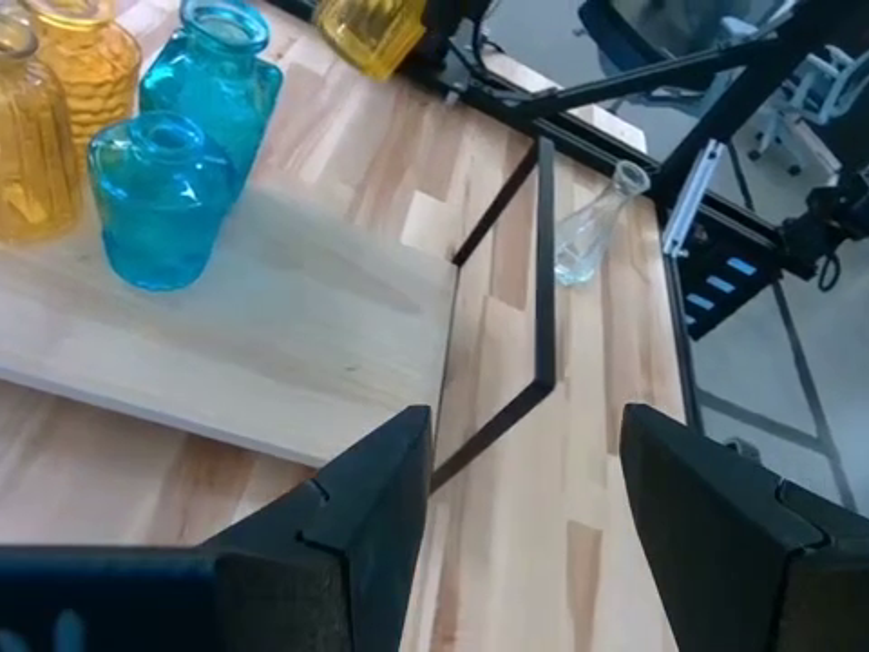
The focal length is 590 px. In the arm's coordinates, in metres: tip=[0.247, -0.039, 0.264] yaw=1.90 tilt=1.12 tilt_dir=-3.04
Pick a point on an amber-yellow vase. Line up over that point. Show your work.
Amber-yellow vase: at (4, 178)
Where the gripper would land: below the image
Gap right in the image ≈ -0.198 m
Gap up in the image ≈ 0.196 m
Image right, in the arm's axes = (cos(yaw), sin(yaw)) = (cos(1.90), sin(1.90)) = (-0.323, 0.946)
Image up, in the arm's axes = (-sin(yaw), cos(yaw)) = (-0.946, -0.323)
Move = gap right × image right + gap up × image up = -0.198 × (-0.323, 0.946) + 0.196 × (-0.946, -0.323) = (-0.121, -0.251) m
New position = tip + move = (0.247, -0.039) + (-0.121, -0.251) = (0.126, -0.290) m
Length of the move = √((-0.121)² + (-0.251)²) = 0.279 m
Lined up before moving (within 0.02 m)? 0.279 ≥ 0.02, so no
